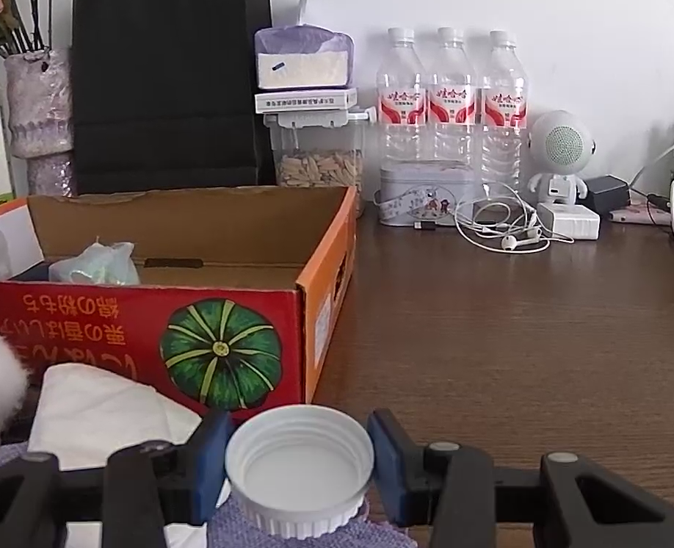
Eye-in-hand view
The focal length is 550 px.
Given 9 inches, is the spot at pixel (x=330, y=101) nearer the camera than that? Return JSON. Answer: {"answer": false}
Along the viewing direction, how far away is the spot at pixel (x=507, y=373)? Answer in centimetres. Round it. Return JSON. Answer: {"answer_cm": 30}
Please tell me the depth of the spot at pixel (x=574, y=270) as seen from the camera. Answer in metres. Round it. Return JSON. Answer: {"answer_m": 0.46}
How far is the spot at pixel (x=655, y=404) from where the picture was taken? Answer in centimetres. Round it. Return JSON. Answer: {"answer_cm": 26}
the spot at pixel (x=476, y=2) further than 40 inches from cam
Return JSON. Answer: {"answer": false}
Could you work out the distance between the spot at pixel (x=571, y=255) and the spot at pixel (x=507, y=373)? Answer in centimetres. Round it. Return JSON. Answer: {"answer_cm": 25}
